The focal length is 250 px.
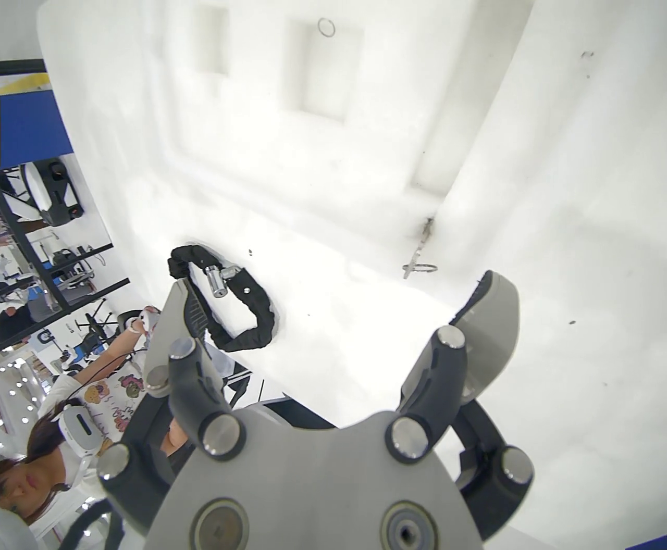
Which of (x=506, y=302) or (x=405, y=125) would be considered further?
(x=405, y=125)

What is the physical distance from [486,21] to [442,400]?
150mm

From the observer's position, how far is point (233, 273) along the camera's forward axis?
1.078 feet

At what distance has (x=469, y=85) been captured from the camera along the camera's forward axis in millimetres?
110

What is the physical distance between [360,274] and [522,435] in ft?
0.743

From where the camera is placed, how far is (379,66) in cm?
12.6

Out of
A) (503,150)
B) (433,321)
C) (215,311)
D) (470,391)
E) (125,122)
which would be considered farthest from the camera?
(215,311)

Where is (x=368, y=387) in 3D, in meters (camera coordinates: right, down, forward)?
(0.057, 0.160, 0.319)

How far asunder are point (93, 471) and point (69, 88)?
96.2cm

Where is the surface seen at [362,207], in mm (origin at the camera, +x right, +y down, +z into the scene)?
(26, -39, 169)

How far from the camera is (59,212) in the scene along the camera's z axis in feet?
7.643

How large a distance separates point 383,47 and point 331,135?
0.173ft

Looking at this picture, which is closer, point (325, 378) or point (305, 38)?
point (305, 38)

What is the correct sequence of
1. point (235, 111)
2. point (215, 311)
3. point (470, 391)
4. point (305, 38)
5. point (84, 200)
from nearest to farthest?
point (470, 391) < point (305, 38) < point (235, 111) < point (215, 311) < point (84, 200)

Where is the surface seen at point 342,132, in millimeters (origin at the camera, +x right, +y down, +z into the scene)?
(11, -82, 152)

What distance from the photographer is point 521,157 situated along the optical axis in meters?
0.111

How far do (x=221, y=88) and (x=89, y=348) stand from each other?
5.125 metres

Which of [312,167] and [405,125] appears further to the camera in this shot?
[312,167]

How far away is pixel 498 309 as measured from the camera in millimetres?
85

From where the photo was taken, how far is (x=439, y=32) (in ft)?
0.348

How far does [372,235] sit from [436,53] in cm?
10.4

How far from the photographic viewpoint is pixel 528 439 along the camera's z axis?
22.2 centimetres

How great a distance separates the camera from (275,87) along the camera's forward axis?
159 mm
